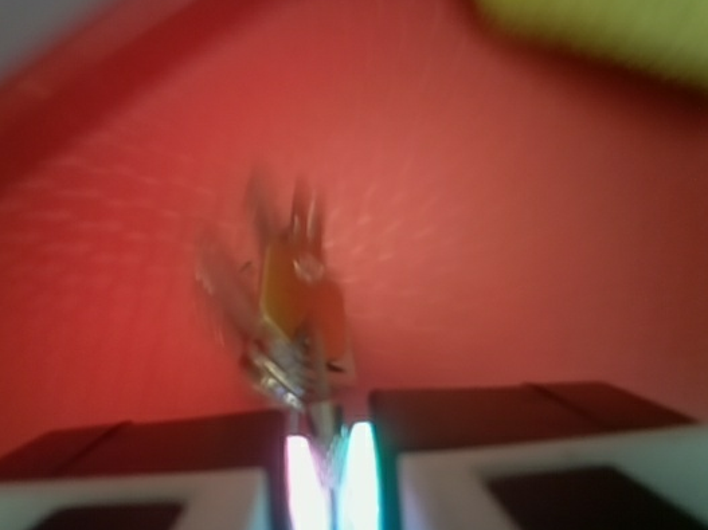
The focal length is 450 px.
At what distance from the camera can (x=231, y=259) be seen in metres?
0.11

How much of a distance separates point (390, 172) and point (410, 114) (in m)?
0.02

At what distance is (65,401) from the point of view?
0.357 feet

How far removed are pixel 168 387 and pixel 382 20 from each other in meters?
0.11

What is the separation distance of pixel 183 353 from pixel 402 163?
0.07m

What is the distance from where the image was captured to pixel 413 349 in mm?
113

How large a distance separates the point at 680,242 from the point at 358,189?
87 millimetres

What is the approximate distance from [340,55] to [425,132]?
0.03 metres

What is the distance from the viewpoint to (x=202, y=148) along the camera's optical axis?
0.372 ft

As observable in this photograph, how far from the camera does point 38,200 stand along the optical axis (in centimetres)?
11.1

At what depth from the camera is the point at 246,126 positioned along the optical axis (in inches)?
4.49

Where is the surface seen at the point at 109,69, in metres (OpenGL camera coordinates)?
(-0.061, 0.050, -0.108)

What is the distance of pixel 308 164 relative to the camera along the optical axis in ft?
0.38

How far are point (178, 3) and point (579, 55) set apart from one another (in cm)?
10.5

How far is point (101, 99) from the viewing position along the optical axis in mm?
110

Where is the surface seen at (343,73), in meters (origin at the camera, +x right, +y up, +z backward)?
(-0.003, 0.049, -0.115)

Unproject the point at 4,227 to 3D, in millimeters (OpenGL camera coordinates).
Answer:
(-94, 11, -111)

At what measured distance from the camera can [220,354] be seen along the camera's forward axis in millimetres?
111
